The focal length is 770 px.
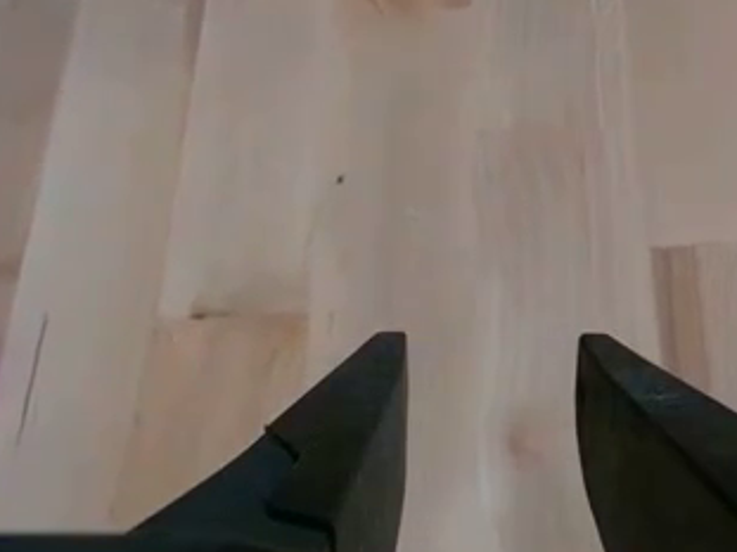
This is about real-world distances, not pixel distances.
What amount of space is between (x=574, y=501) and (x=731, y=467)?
10.9 cm

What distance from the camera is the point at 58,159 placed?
0.243 metres

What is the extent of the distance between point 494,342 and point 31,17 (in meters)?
0.196

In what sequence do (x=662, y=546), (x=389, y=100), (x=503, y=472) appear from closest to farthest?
(x=662, y=546)
(x=503, y=472)
(x=389, y=100)

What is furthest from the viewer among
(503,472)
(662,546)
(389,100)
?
(389,100)

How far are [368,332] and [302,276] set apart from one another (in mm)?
25

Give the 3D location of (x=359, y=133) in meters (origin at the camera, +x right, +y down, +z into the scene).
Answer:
(-0.002, -0.040, 0.219)

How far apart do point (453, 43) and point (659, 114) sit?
0.205 feet

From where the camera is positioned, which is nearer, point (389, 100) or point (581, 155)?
point (581, 155)

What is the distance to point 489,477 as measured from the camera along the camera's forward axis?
6.97 inches

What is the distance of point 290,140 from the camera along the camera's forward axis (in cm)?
22.4

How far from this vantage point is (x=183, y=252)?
0.220m

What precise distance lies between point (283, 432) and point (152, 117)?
0.606 feet

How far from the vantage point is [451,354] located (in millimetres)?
190

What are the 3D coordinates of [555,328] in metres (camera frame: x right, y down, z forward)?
(0.046, 0.013, 0.185)

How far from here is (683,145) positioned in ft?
0.631

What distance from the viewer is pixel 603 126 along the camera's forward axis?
200mm

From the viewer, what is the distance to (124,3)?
260 mm

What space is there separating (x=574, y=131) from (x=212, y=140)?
0.105 m

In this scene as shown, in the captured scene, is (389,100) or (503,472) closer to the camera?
(503,472)

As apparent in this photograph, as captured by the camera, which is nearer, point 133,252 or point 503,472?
point 503,472

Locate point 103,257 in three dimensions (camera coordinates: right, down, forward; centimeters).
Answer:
(-7.5, -0.6, 22.6)

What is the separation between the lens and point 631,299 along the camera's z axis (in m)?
0.183
